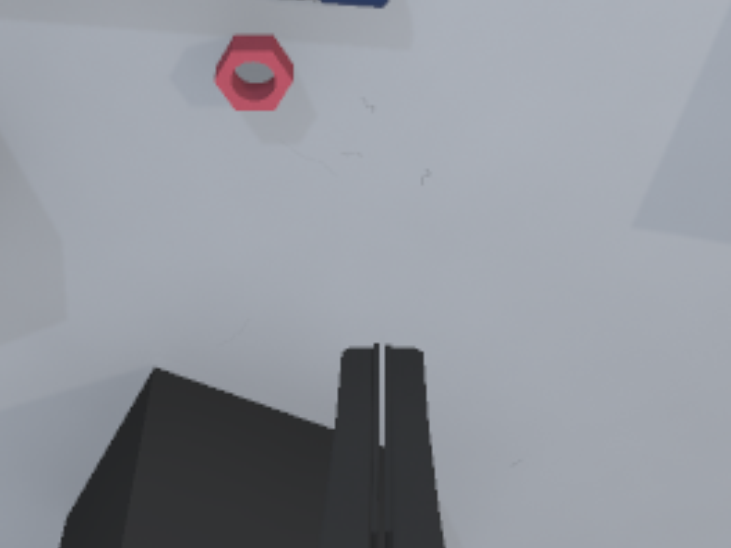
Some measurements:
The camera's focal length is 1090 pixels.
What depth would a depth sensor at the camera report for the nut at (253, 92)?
The distance between the lens and the nut at (253, 92) is 20.8 cm.
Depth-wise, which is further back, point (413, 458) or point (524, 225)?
Of point (413, 458) and point (524, 225), the one with the larger depth is point (524, 225).
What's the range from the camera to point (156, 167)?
The distance from the camera to point (156, 167) is 22.3 cm.
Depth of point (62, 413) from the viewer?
In this image, the depth of point (62, 413) is roughly 26.7 cm.
